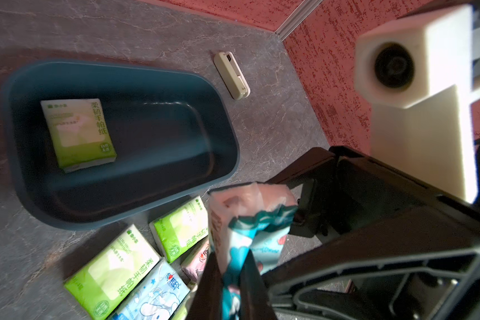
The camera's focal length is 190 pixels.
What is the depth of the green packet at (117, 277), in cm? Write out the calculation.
Actual size ≈ 4.9 cm
Edge pixels: (98, 254), (129, 291)
Apparent size = √((129 − 98)² + (291 − 254)²) = 48 px
Depth = focal length × actual size ÷ apparent size = 190 × 4.9 ÷ 48 = 19.4 cm
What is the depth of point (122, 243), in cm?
20.5
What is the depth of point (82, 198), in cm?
21.5
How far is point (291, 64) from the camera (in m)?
0.68
